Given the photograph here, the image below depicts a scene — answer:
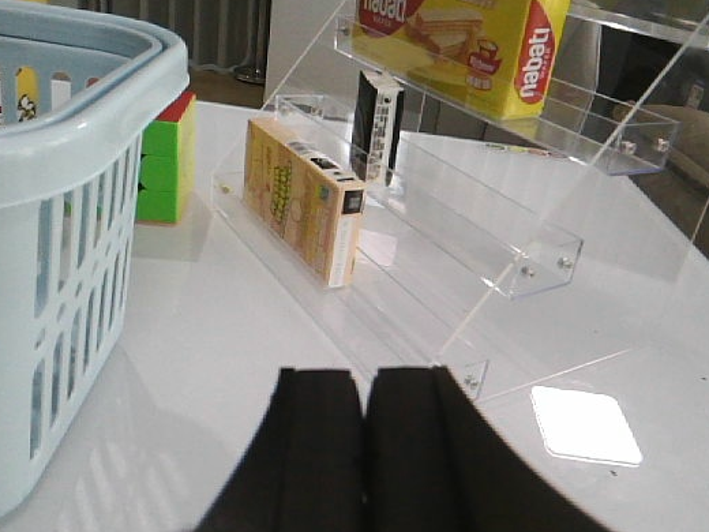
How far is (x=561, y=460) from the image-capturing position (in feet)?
1.26

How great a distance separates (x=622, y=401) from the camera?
17.21 inches

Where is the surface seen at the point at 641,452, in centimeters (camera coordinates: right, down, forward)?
(16.6, 10.7, 39.8)

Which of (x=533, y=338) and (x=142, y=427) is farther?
(x=533, y=338)

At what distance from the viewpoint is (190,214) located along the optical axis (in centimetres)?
57.9

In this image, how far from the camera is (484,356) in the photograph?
1.502ft

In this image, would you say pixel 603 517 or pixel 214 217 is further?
pixel 214 217

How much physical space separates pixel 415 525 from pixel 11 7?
14.81 inches

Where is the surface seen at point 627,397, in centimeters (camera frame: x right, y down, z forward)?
(17.7, 8.5, 44.3)

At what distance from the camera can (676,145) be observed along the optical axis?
15.58 inches

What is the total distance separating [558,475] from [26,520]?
0.26 m

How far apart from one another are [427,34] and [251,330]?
0.808 ft

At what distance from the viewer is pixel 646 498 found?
1.204ft

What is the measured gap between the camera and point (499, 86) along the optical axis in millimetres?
437

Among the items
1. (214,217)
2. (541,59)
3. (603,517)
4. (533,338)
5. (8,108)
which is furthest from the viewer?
(214,217)

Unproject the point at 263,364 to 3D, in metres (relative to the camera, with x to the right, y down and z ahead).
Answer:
(-0.056, 0.061, 0.418)

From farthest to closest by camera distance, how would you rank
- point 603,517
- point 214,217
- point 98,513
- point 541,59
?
point 214,217 > point 541,59 > point 603,517 > point 98,513

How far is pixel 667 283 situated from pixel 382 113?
1.008 ft

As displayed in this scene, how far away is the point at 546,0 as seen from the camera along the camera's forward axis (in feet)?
1.34

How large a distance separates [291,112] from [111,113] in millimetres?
347

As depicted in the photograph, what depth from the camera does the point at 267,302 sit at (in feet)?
1.57

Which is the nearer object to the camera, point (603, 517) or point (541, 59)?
point (603, 517)

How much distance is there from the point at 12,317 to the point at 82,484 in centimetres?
11.7
